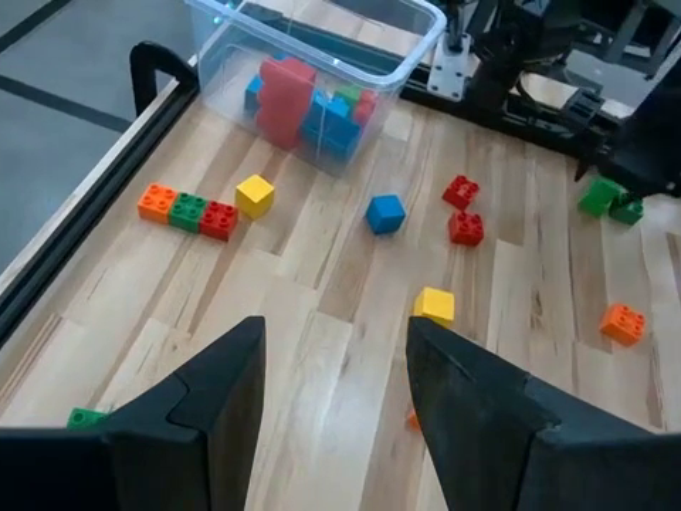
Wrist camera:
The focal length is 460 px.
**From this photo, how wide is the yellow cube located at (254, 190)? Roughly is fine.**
Roughly 0.04 m.

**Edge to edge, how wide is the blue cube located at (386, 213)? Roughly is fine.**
Roughly 0.04 m.

